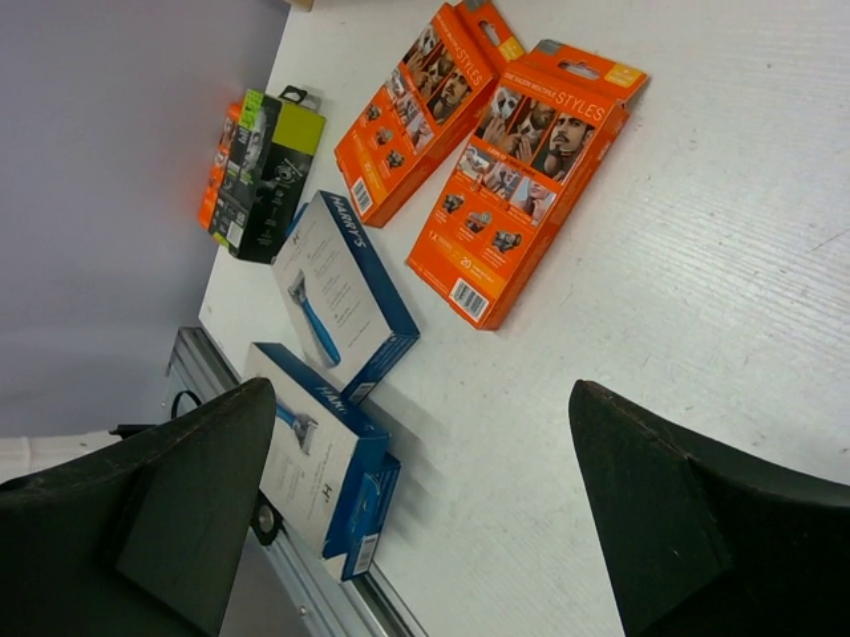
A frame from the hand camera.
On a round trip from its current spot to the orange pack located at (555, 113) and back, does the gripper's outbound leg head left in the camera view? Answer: No
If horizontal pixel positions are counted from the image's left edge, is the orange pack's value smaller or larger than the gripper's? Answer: Larger
